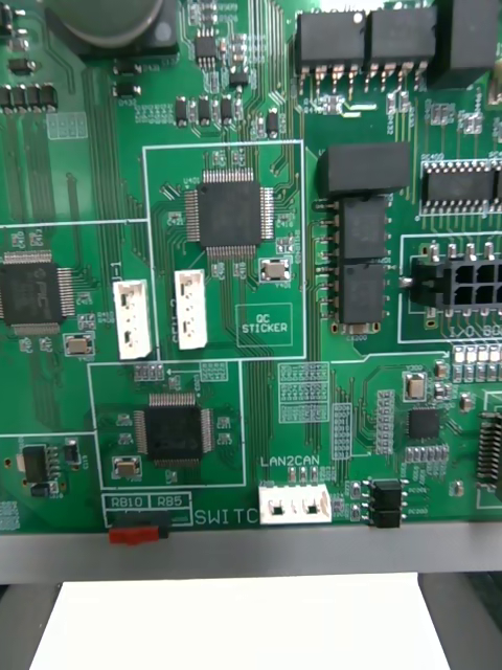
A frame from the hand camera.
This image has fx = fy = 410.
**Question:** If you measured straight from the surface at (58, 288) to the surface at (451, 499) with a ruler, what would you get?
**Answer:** It's about 7.9cm.

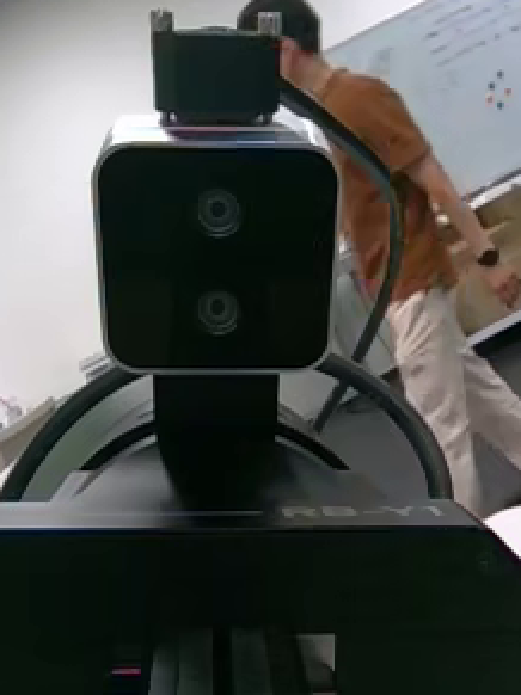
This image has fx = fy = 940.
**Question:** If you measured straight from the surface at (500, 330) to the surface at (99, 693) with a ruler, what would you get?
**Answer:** It's about 495.7cm.

